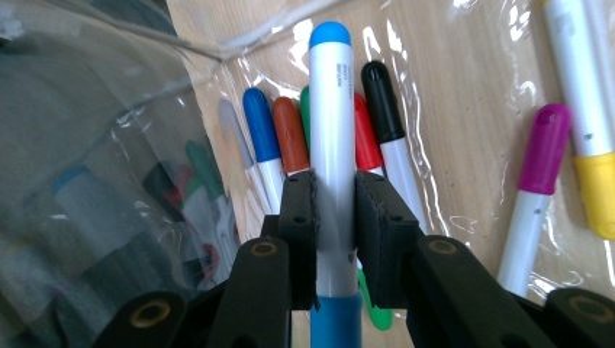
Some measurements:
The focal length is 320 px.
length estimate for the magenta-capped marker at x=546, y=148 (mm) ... 46
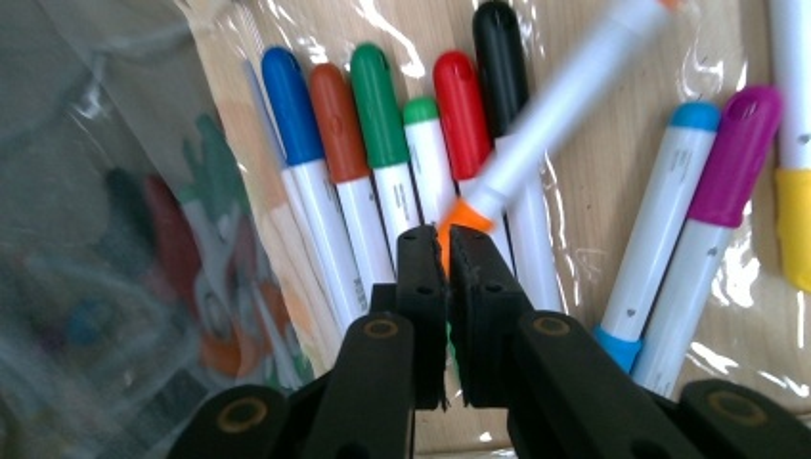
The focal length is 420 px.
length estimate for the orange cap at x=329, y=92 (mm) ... 45
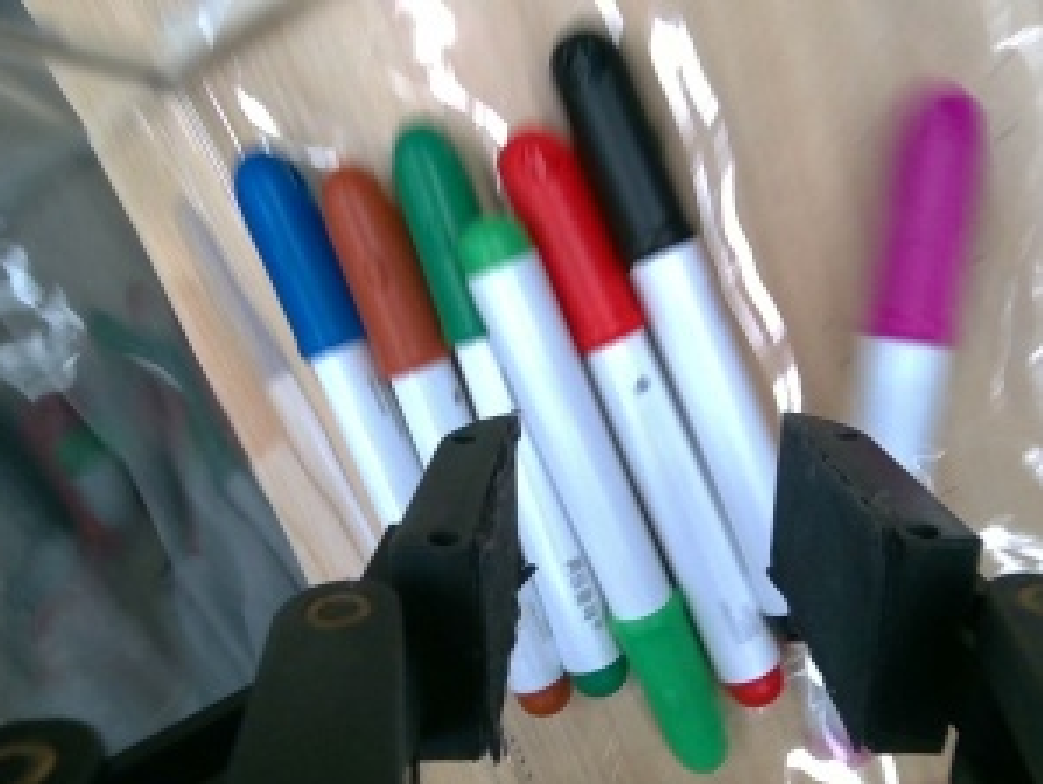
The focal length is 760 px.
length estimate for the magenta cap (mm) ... 48
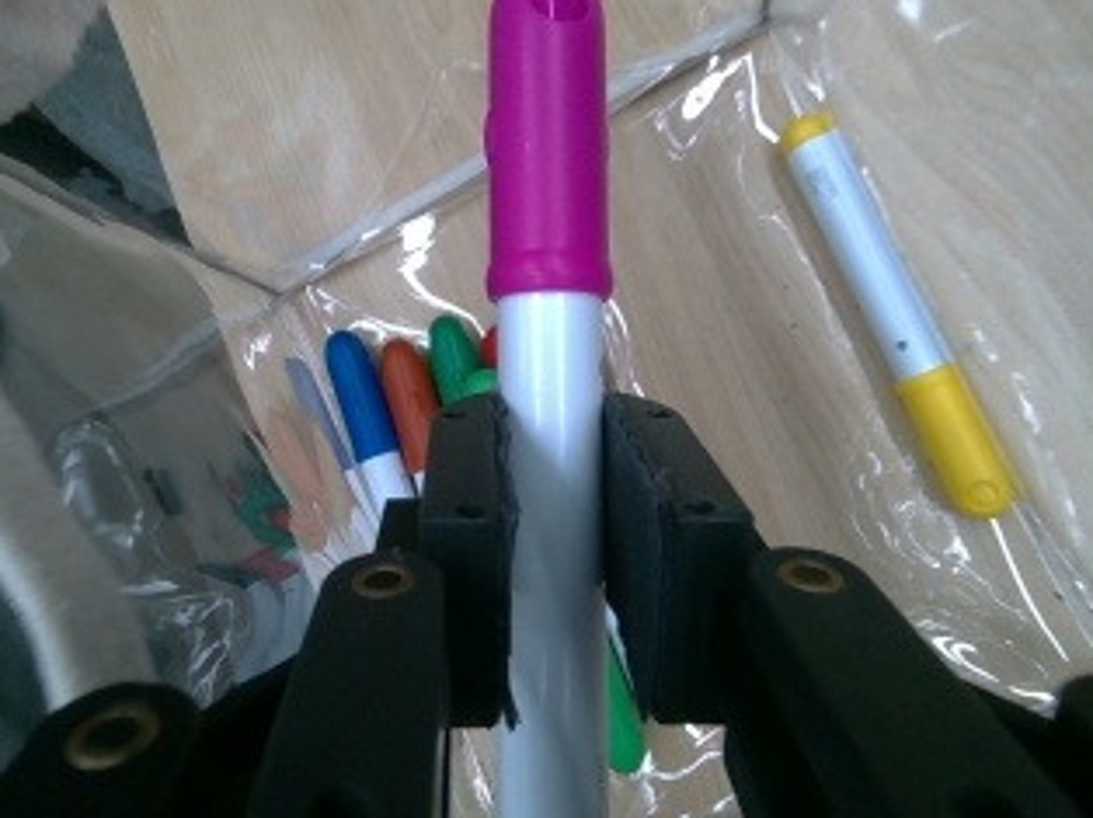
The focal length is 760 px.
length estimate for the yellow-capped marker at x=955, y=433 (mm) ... 134
